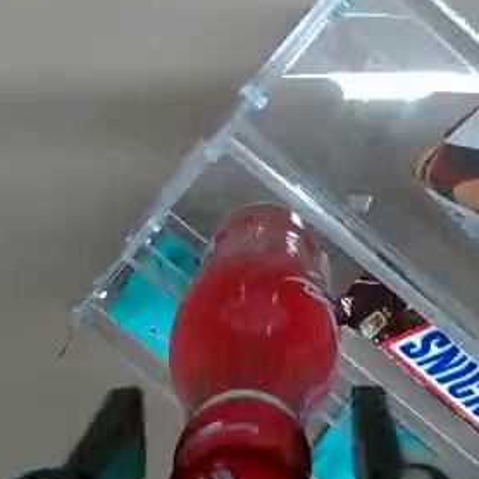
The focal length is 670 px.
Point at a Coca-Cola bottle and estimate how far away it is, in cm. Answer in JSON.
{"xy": [252, 347], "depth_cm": 16.4}
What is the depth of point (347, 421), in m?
0.39
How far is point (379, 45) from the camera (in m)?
0.22
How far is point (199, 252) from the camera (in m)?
0.38
